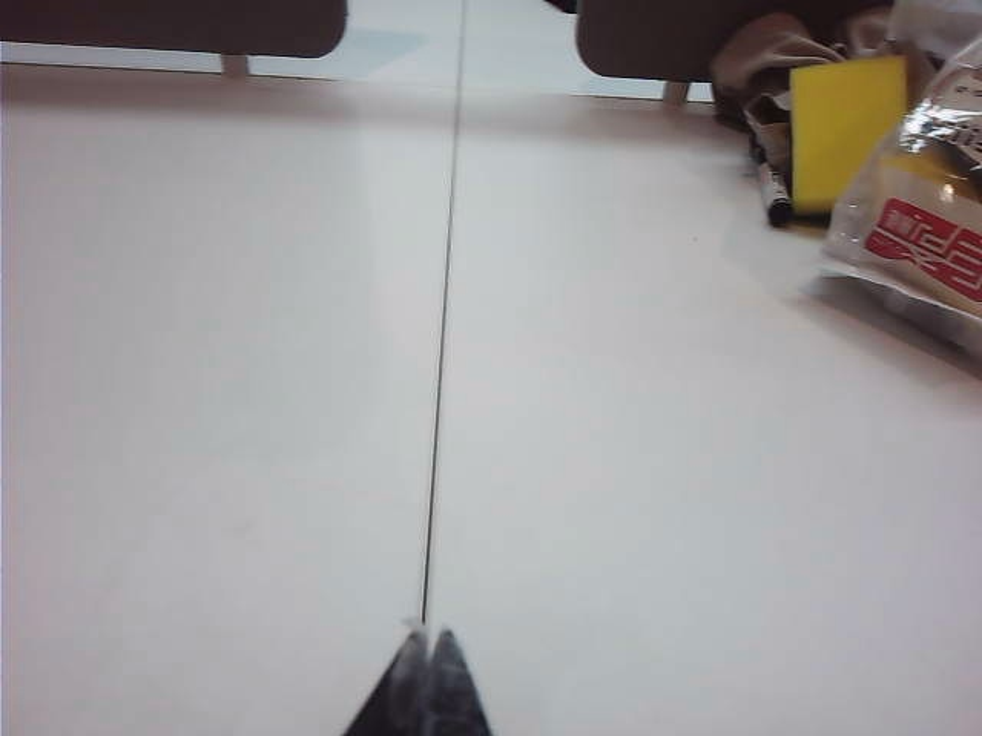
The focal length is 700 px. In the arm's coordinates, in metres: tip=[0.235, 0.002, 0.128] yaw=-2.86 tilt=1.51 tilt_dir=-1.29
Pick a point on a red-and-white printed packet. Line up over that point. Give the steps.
Red-and-white printed packet: at (922, 213)
Going straight down, the gripper lands: below the picture
Offset right in the picture ~ 0.215 m
Offset up in the picture ~ 0.275 m
Picture right, in the arm's axes = (cos(yaw), sin(yaw)) = (cos(-2.86), sin(-2.86)) = (-0.961, -0.278)
Picture up, in the arm's axes = (-sin(yaw), cos(yaw)) = (0.278, -0.961)
Move = offset right * picture right + offset up * picture up = 0.215 * (-0.961, -0.278) + 0.275 * (0.278, -0.961) = (-0.130, -0.324) m
Target = tip + move = (0.235, 0.002) + (-0.130, -0.324) = (0.105, -0.322) m
Distance to move = sqrt((-0.130)**2 + (-0.324)**2) = 0.349 m
Already lined up (within 0.02 m)? 0.349 >= 0.02, so no
